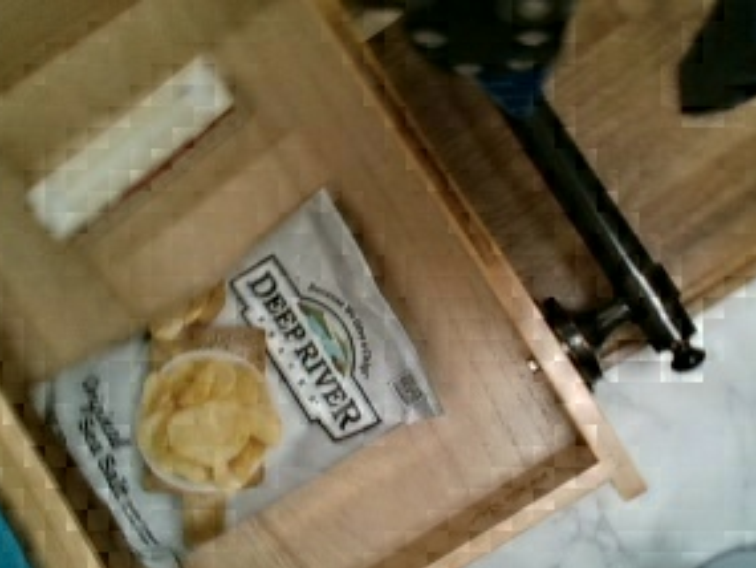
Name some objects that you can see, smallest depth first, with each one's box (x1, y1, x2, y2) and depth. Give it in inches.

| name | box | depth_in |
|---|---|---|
| dark brown object | [509, 96, 706, 382] | 14.5 |
| yellow food item | [135, 358, 281, 491] | 15.6 |

